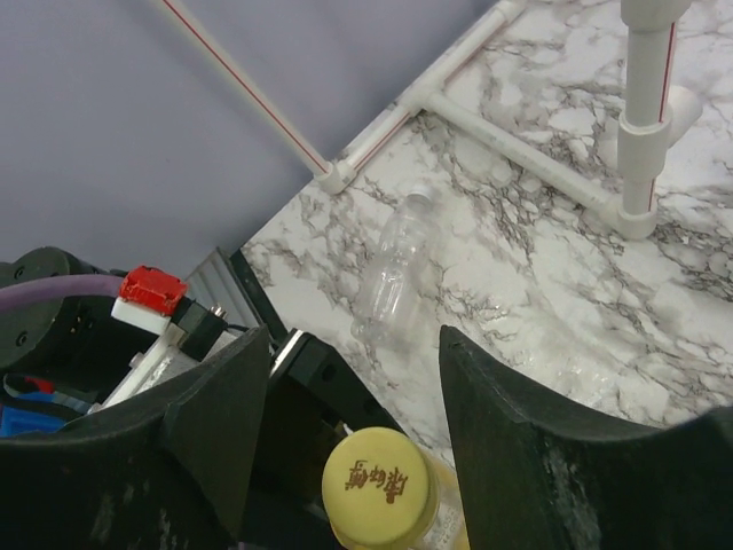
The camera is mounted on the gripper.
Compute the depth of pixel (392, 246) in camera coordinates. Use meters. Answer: Approximately 0.563 meters
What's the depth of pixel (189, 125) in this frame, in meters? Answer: Approximately 0.616 meters
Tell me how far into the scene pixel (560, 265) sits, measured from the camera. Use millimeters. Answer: Approximately 485 millimeters
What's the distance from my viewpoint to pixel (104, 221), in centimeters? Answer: Approximately 63.3 centimeters
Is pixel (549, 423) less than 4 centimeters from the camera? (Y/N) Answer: N
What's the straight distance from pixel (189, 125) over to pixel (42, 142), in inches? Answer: Approximately 6.8 inches
